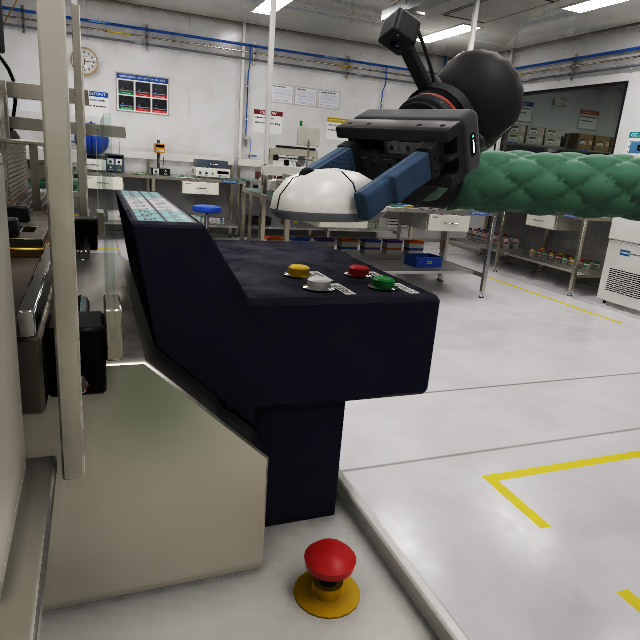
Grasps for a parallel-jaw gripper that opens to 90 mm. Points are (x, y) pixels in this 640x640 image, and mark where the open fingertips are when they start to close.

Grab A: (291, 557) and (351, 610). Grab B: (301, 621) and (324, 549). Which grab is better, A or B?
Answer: B

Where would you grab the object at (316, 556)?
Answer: [[281, 606], [369, 562]]

